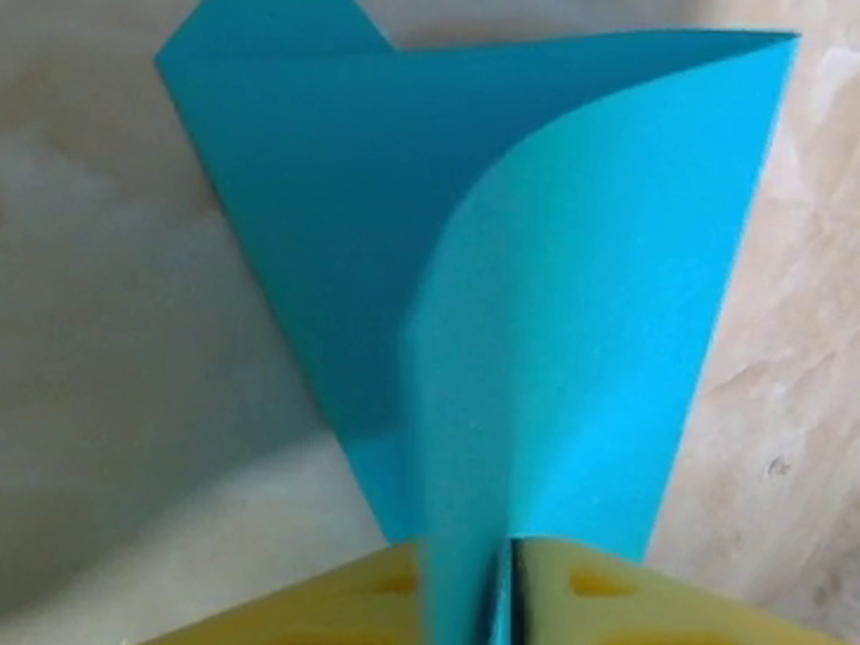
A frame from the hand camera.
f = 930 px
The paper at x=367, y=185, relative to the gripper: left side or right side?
Going by the photo, left.
